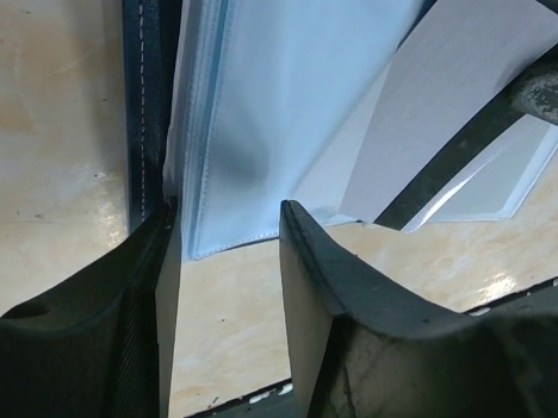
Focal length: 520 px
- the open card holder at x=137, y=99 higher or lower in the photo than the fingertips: higher
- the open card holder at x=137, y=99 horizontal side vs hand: left
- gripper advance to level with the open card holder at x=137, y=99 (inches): 0.4
